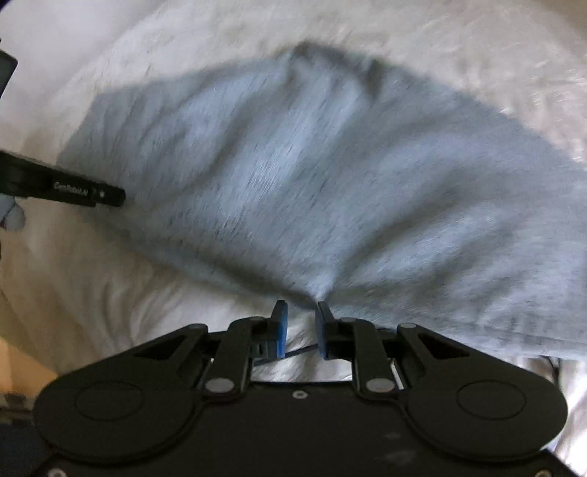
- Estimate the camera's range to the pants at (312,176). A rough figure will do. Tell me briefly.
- Roughly 17 cm from the viewpoint.
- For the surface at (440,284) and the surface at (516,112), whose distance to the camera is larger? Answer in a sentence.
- The surface at (516,112) is more distant.
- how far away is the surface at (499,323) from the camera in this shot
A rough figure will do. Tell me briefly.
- About 13 cm.
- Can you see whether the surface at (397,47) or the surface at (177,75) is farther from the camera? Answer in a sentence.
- The surface at (177,75) is further away.
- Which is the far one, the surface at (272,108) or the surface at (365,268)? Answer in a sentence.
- It's the surface at (272,108).
